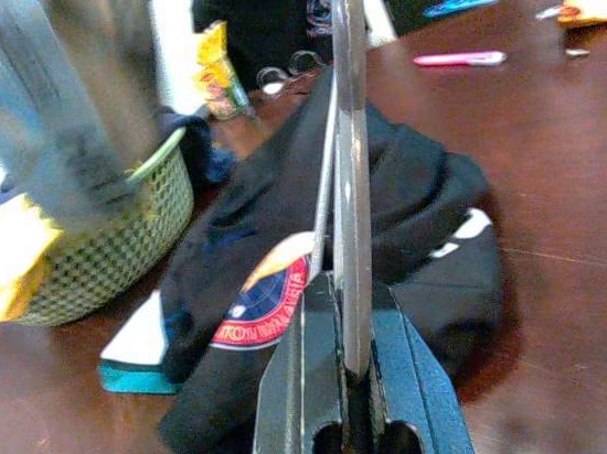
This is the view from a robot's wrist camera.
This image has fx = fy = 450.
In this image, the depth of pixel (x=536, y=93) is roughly 343 mm.
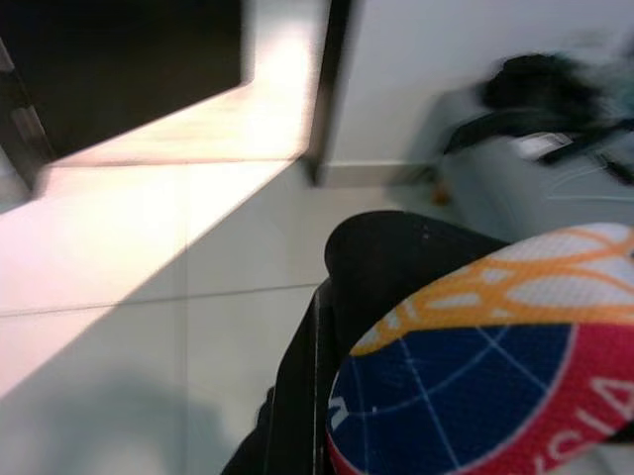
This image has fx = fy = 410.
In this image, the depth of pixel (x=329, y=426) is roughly 69 mm.
